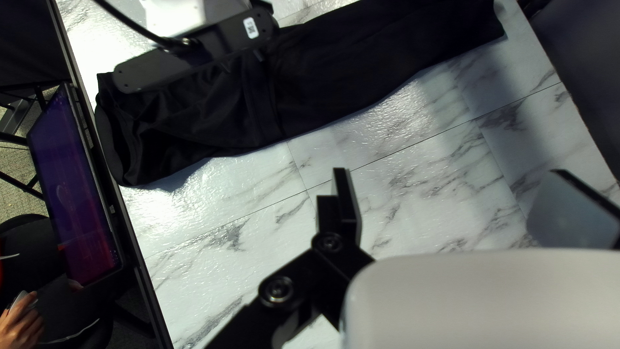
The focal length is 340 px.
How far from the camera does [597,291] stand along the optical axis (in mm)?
70

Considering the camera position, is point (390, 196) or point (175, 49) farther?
point (390, 196)

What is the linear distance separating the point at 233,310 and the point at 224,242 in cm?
11.2

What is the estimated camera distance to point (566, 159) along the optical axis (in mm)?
551

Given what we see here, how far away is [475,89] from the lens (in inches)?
22.69

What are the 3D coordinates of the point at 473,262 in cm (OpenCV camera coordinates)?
(3.9, 2.0, 7.8)

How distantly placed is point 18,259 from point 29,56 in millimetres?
853

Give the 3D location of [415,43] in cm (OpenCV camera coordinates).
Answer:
(19.5, -22.6, 57.6)

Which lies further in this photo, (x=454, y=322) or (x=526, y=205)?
(x=526, y=205)

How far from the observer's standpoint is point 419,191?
565 millimetres

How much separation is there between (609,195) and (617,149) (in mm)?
73

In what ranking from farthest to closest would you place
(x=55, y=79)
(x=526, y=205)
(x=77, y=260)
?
(x=55, y=79), (x=77, y=260), (x=526, y=205)

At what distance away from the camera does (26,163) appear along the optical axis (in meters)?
1.50

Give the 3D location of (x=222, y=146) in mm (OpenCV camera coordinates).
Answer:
(-133, -51, 583)

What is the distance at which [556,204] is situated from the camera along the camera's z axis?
5.31 inches

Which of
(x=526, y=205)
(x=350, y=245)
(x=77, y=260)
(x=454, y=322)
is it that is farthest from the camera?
(x=77, y=260)

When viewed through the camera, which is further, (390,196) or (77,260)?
(77,260)

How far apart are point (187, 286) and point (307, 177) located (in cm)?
27.4

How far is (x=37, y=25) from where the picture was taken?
1227 millimetres

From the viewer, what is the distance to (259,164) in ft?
1.94

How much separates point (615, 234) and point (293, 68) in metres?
0.55

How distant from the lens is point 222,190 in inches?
23.28

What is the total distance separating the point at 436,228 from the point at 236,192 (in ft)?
1.11
